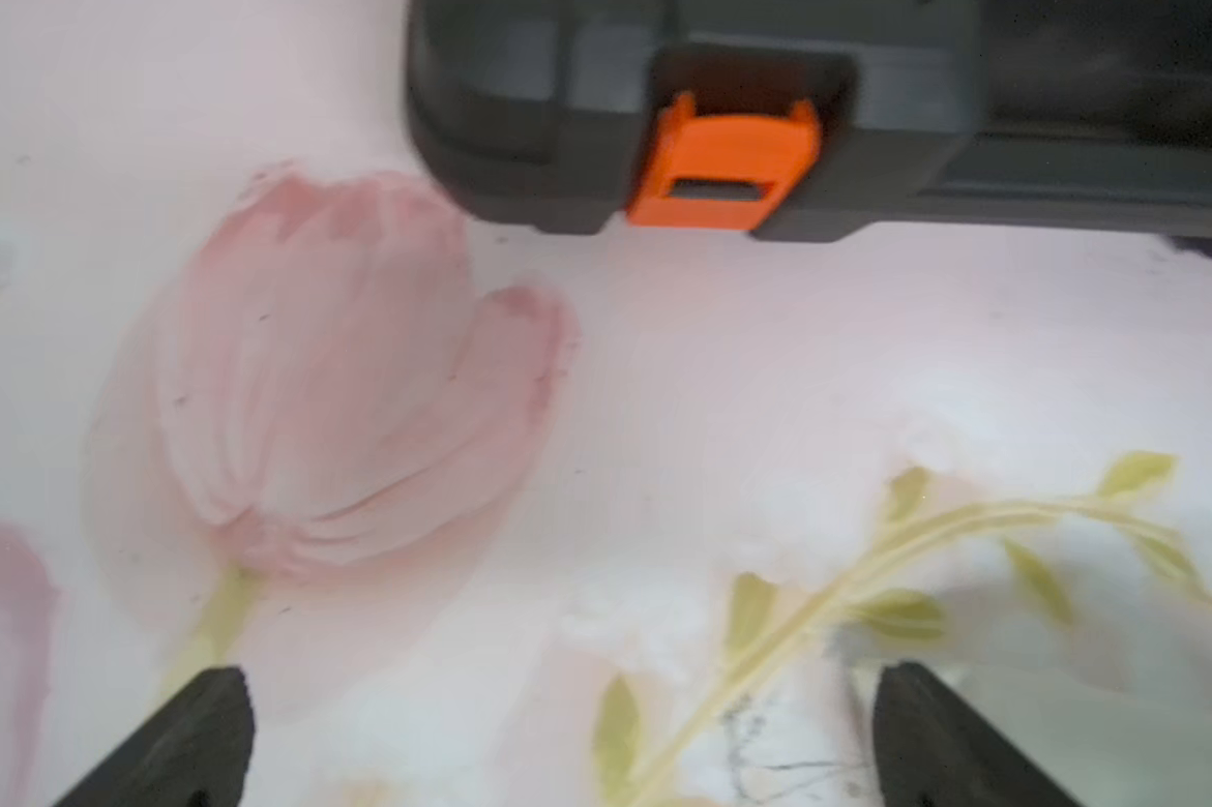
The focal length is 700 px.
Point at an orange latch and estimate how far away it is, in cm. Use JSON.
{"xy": [730, 165], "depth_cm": 15.9}
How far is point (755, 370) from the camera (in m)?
0.21
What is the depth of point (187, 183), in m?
0.20
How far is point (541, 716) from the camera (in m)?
0.18
